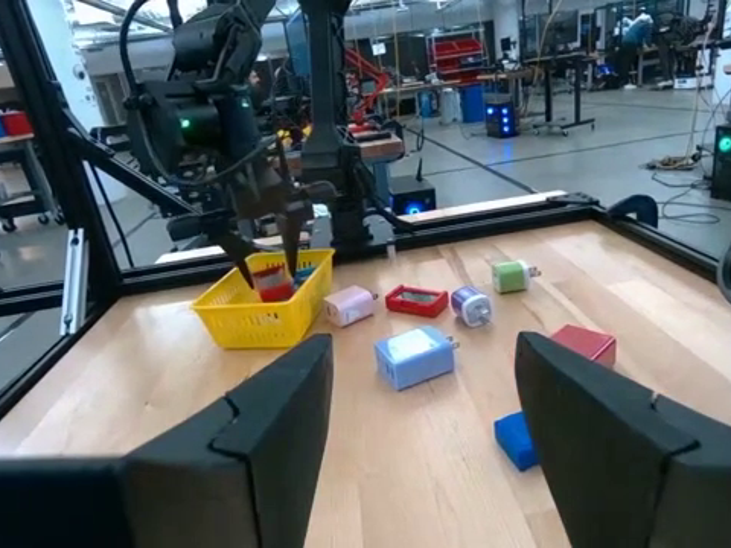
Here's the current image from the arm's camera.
| 3D distance between point column 226, row 154 and point column 724, row 157 | 370.1 centimetres |
| depth of point column 620, row 229 | 66.0 centimetres |
| point-to-point distance point column 37, row 439–point column 357, row 478 | 29.3 centimetres |
| point column 0, row 367 depth (from camera) | 245.2 centimetres |
| depth to point column 724, row 157 | 314.1 centimetres |
| point column 37, row 439/point column 527, row 440 farther from lens | point column 37, row 439 |
| viewer distance to point column 357, row 478 | 32.8 centimetres |
| point column 226, row 154 z-depth | 49.2 centimetres |
